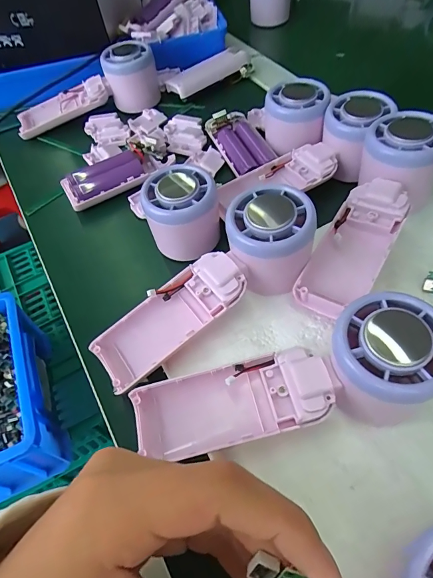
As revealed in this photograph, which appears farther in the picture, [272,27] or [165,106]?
[272,27]

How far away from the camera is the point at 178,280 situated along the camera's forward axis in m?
0.25

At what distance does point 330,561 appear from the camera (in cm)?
12.0

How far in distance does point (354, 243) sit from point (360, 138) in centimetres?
8.8

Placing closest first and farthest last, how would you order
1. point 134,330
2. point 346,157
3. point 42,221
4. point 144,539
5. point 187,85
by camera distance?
point 144,539 < point 134,330 < point 346,157 < point 42,221 < point 187,85

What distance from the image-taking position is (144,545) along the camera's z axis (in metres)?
0.12

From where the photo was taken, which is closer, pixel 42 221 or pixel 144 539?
pixel 144 539

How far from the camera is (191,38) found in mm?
432

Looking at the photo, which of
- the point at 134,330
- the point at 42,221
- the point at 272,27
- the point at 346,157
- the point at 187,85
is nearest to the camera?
the point at 134,330

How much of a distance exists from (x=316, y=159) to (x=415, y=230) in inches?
3.81

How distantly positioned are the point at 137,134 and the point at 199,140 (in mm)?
69

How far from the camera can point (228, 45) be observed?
0.46 metres

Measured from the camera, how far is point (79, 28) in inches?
17.81

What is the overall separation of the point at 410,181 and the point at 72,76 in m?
0.37

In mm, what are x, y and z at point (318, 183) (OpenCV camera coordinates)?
(84, -87, 310)

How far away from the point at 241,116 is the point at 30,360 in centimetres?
45.9

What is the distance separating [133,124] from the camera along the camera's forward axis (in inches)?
15.85

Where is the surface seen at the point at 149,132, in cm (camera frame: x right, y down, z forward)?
(-7.0, -16.3, 38.9)

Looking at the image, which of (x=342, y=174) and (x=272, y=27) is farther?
(x=272, y=27)

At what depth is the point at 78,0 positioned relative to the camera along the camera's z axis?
0.37m

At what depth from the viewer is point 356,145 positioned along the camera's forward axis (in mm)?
291

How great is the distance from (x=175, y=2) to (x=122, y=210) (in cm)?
28.9

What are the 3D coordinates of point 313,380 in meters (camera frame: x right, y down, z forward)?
(0.050, 0.047, 0.194)
